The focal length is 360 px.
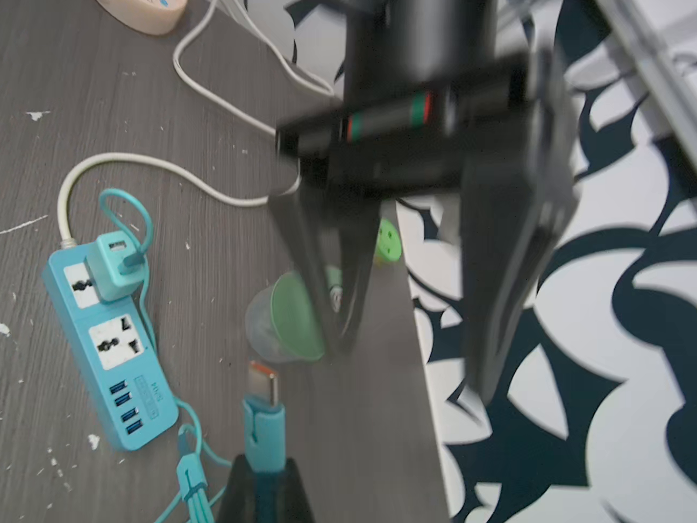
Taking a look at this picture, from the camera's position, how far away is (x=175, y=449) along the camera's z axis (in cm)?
29.5

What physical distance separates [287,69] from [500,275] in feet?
2.038

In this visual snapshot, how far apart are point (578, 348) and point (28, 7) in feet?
2.514

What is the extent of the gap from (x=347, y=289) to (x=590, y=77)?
589 mm

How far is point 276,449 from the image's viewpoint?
0.260 ft

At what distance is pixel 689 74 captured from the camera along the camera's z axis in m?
0.521

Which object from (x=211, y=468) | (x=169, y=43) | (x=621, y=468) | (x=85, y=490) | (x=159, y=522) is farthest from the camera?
(x=621, y=468)

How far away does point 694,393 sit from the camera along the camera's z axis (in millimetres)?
481

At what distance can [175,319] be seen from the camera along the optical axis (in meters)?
0.333

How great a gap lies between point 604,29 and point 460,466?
0.637 m

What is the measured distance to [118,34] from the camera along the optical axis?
1.296 ft

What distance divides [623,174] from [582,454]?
0.353m

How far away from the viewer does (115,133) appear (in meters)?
0.349

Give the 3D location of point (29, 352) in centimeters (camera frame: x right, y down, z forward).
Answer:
(-24.4, 6.5, 23.7)

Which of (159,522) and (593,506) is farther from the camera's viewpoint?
(593,506)

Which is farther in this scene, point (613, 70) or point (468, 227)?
point (613, 70)

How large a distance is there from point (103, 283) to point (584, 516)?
2.037 ft

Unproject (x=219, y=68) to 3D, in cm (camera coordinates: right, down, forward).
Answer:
(-19.1, -26.3, 50.7)

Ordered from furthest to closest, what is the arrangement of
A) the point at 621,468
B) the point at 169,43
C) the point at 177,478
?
1. the point at 621,468
2. the point at 169,43
3. the point at 177,478

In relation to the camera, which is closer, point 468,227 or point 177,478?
point 468,227

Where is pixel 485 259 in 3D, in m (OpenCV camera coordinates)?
(0.039, -0.001, 0.116)

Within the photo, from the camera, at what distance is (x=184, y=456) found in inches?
11.10

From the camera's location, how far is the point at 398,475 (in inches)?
19.76
